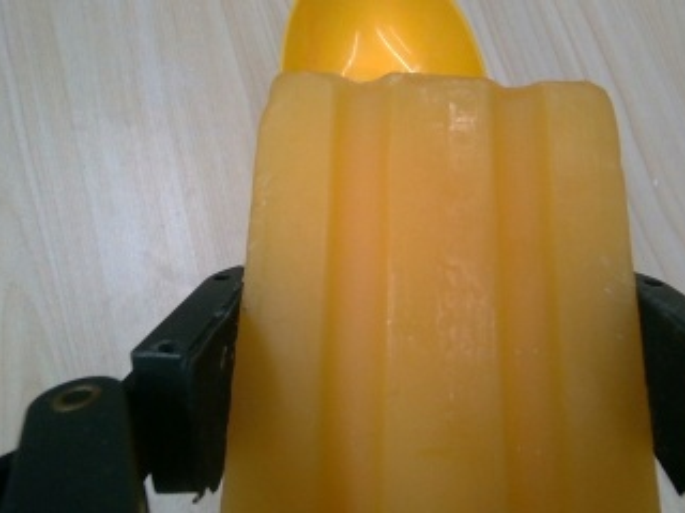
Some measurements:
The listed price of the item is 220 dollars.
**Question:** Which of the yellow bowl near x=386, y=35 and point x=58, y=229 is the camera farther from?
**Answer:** point x=58, y=229

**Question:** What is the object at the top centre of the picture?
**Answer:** It is a glossy, yellow, concave object resembling a scoop or a small bowl.

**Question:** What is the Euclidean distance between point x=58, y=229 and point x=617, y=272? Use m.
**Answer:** 0.230 m

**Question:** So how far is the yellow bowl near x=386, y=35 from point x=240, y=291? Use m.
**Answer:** 0.137 m or so.

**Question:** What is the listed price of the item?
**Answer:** The listed price of the item is 220 dollars.

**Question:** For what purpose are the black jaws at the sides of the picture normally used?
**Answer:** Gripping and holding objects

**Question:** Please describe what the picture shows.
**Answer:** A large, ridged, yellow-orange object is positioned between two black gripper jaws above a light wood-grain surface, with a glossy yellow concave object partly visible behind it.

